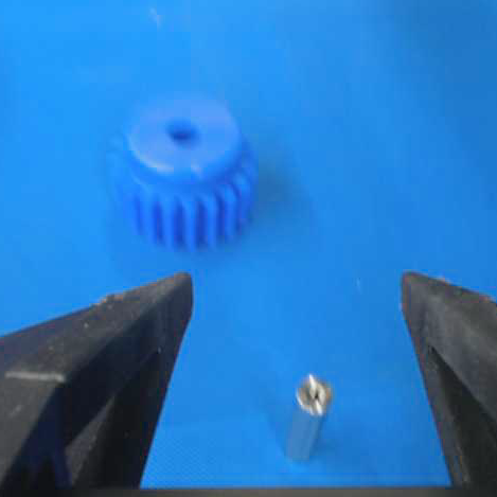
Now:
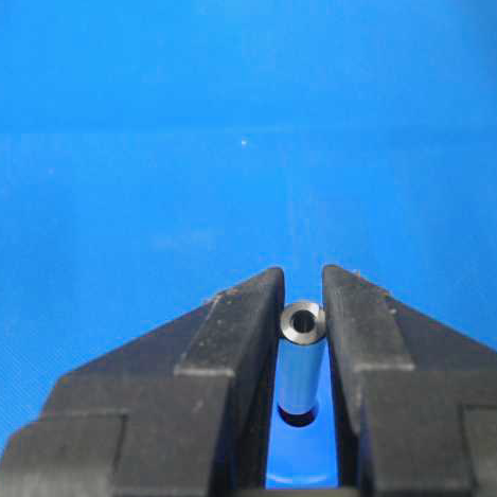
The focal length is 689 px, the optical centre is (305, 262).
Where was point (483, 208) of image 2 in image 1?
[329, 55]
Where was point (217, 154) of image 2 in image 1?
[121, 19]
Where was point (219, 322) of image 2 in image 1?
on the gripper
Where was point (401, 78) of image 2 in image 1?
out of view
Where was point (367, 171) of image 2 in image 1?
[239, 31]
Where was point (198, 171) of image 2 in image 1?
[105, 29]
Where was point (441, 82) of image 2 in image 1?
out of view
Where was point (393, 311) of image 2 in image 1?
on the gripper
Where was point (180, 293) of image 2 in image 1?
[88, 104]
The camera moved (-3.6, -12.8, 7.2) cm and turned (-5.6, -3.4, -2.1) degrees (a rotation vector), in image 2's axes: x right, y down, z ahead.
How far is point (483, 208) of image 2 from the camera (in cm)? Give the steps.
Match in image 1: (329, 55)
Lens distortion: small
With the camera's turn undone = (329, 55) rotated by (5.6, 3.4, 2.1) degrees = (381, -20)
Disparity in y = -20 − 208 = -228 px
Pixels from centre = -20 − 262 = -282 px
Depth = (focal length × move down − pixels from centre × move ahead) / disparity = (689 × (-12.8) − (-282) × 7.2) / (-228) = (-8819.2 − (-2030.4)) / (-228) = -6788.8 / (-228) = 29.8 cm
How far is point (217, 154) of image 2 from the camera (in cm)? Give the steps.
Match in image 1: (121, 19)
Lens distortion: small
With the camera's turn undone = (121, 19) rotated by (5.6, 3.4, 2.1) degrees = (168, -62)
Disparity in y = -62 − 154 = -216 px
Pixels from centre = -62 − 262 = -324 px
Depth = (focal length × move down − pixels from centre × move ahead) / disparity = (689 × (-12.8) − (-324) × 7.2) / (-216) = (-8819.2 − (-2332.8)) / (-216) = -6486.4 / (-216) = 30.0 cm
